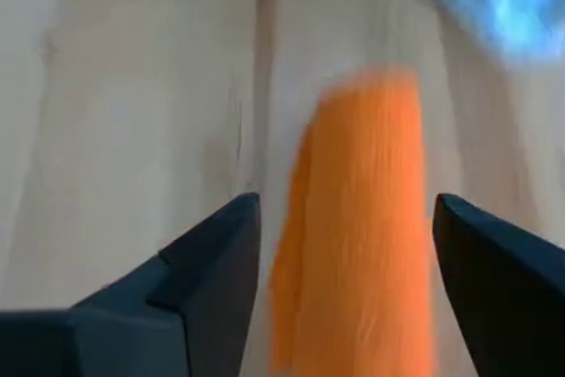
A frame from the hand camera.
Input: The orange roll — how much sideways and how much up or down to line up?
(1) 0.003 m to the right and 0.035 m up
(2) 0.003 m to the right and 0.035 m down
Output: 2
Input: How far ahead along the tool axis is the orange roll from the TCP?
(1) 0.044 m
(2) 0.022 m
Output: 2
